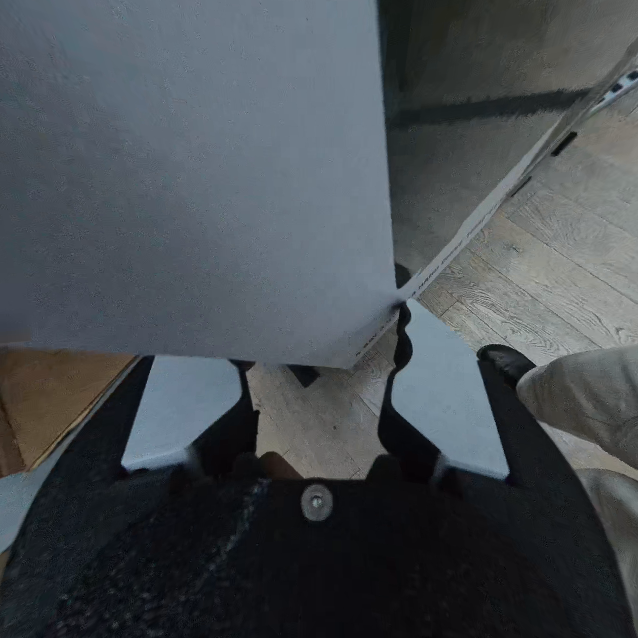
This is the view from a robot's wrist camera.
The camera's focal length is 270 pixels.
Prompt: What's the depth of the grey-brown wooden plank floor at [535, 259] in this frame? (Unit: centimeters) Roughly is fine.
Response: 92

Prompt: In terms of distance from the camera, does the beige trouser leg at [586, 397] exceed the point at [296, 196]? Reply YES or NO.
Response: YES

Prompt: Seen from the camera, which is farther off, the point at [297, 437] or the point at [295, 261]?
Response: point at [297, 437]

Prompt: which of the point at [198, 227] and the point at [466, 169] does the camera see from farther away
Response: point at [466, 169]

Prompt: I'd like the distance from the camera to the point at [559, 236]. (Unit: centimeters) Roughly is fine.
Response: 91

